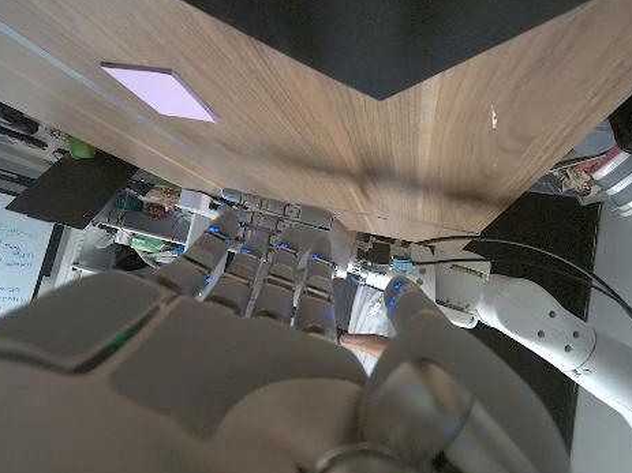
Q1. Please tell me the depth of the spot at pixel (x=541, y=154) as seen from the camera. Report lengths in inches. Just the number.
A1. 9.7

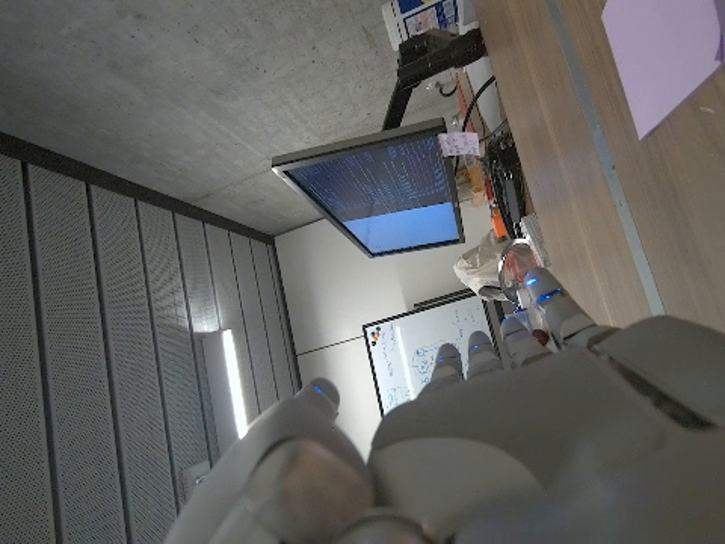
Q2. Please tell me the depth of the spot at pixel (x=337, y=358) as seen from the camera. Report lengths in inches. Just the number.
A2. 93.9

